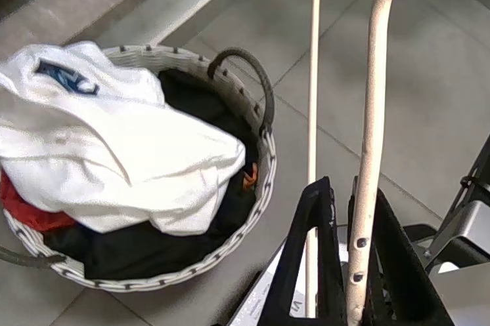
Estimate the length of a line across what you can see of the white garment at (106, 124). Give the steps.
Physical size ≈ 19.4 cm
Endpoints: (63, 210), (135, 68)
Size in pixels = sqrt((135 - 63)^2 + (210 - 68)^2) = 159 px
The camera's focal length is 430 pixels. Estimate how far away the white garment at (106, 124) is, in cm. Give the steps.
Depth = focal length * physical size / size in pixels = 430 * 19.4 / 159 = 52.5 cm
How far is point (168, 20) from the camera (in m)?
0.93
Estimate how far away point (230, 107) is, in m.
0.66
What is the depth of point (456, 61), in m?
1.24
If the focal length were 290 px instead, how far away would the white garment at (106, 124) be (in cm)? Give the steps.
Depth = focal length * physical size / size in pixels = 290 * 19.4 / 159 = 35.4 cm
